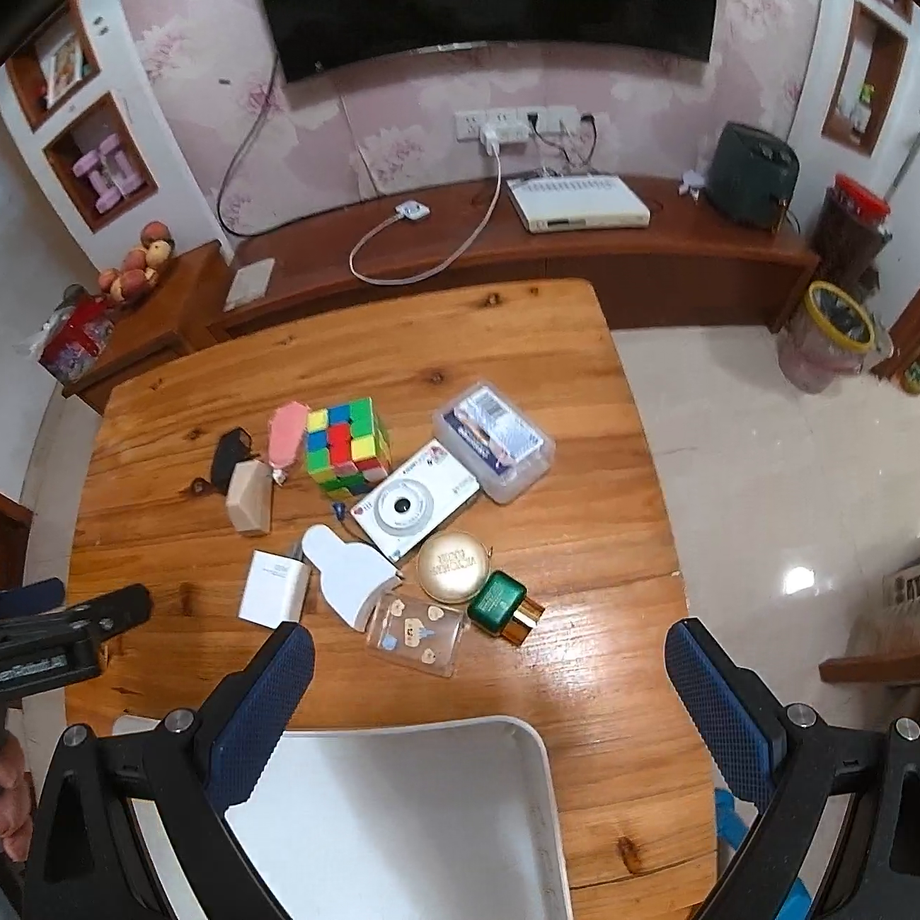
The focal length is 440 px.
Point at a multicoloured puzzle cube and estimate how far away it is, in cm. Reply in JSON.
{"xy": [349, 449], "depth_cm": 29.5}
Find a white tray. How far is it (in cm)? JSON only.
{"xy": [415, 822], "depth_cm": 24.1}
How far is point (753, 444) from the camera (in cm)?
103.6
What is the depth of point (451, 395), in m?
0.37
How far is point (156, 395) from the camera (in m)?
0.41
